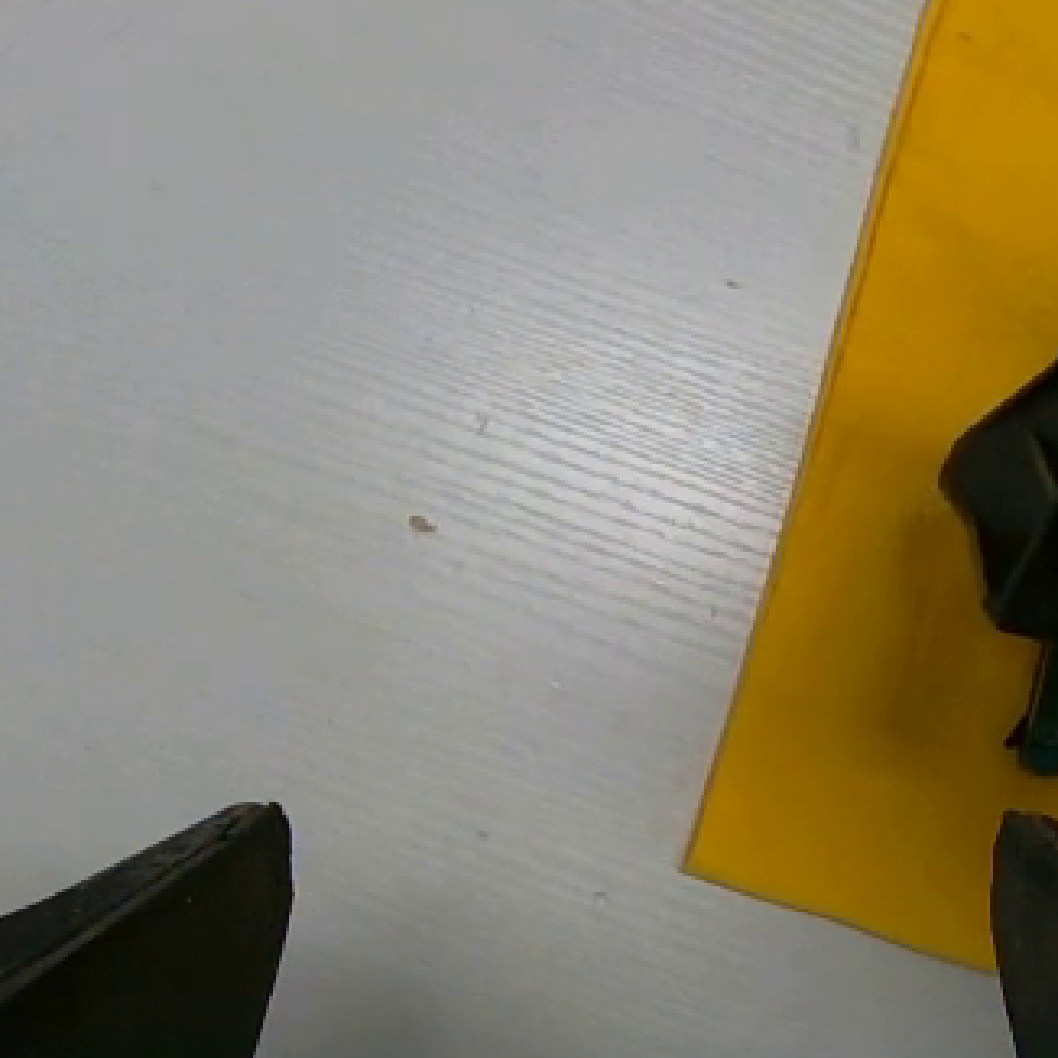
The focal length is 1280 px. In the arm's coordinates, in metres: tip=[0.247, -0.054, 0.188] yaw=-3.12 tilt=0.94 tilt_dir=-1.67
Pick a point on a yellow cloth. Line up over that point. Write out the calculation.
Yellow cloth: at (868, 780)
Going straight down, the gripper lands at: (549, 794)
Offset right in the picture ≈ 0.082 m
Offset up in the picture ≈ 0.004 m
Picture right, in the arm's axes = (cos(yaw), sin(yaw)) = (cos(-3.12), sin(-3.12)) = (-1.000, -0.022)
Picture up, in the arm's axes = (-sin(yaw), cos(yaw)) = (0.022, -1.000)
Move = offset right * picture right + offset up * picture up = 0.082 * (-1.000, -0.022) + 0.004 * (0.022, -1.000) = (-0.082, -0.006) m
Target = tip + move = (0.247, -0.054) + (-0.082, -0.006) = (0.165, -0.060) m
Distance to move = sqrt((-0.082)^2 + (-0.006)^2) = 0.082 m
Lined up before moving (within 0.02 m)? 0.082 >= 0.02, so no
